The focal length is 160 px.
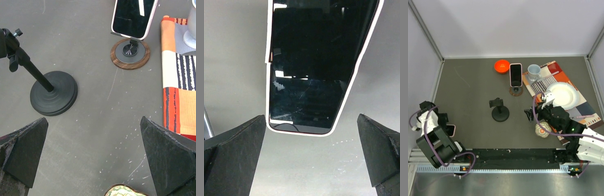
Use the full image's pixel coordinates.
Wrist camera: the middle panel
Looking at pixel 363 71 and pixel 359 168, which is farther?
pixel 359 168

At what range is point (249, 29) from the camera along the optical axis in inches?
4.91

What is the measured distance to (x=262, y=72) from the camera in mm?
148

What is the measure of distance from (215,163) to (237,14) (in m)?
0.102

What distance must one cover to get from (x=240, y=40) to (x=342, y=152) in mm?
188

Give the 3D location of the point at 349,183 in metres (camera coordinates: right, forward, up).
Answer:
(0.086, 0.283, -0.155)

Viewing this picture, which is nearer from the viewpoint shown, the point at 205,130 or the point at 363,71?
the point at 363,71

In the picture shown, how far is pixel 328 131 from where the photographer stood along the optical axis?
180 mm

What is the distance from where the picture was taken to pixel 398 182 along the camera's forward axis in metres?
0.076

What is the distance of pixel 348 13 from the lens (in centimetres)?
11.0

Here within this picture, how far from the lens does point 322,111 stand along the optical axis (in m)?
0.163

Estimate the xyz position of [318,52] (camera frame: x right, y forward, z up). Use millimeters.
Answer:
(14, 127, 36)

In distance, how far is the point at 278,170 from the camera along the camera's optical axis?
25.2cm

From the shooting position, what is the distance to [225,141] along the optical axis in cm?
8.7

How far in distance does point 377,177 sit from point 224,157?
3.69 inches

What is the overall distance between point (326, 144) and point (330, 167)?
0.200 feet

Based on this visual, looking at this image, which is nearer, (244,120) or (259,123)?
(259,123)
